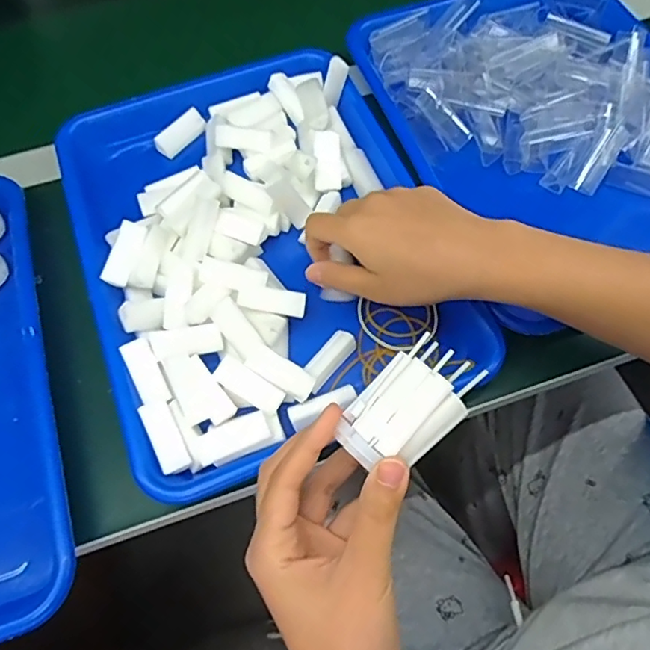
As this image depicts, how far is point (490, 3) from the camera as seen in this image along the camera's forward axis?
20.27 inches

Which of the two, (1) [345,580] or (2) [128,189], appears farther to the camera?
(2) [128,189]

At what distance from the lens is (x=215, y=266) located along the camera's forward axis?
1.259 feet

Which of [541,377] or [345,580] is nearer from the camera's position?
[345,580]

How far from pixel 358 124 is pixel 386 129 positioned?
2.6cm

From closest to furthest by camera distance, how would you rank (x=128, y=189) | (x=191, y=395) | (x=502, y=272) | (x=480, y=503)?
(x=502, y=272)
(x=191, y=395)
(x=128, y=189)
(x=480, y=503)

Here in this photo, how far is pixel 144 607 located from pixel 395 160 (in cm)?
89.3

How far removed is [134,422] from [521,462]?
1.311 ft

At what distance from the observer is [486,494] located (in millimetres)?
668

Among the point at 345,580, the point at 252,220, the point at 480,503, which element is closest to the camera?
the point at 345,580

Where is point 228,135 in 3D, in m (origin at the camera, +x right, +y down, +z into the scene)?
(-0.076, -0.150, 0.441)

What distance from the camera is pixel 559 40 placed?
18.06 inches

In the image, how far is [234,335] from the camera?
1.178 ft

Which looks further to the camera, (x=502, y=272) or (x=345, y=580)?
(x=502, y=272)

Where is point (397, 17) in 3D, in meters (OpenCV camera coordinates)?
(0.066, -0.278, 0.501)

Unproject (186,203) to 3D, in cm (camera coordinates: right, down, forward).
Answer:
(-10.5, -9.2, 42.0)

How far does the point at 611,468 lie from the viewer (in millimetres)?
514

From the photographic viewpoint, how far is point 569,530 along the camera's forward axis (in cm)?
51.3

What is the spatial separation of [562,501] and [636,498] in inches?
2.44

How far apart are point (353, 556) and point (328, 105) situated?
13.94 inches

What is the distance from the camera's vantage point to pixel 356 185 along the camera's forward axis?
1.468 ft

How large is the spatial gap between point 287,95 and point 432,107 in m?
0.12

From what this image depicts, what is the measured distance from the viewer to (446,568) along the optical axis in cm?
49.3
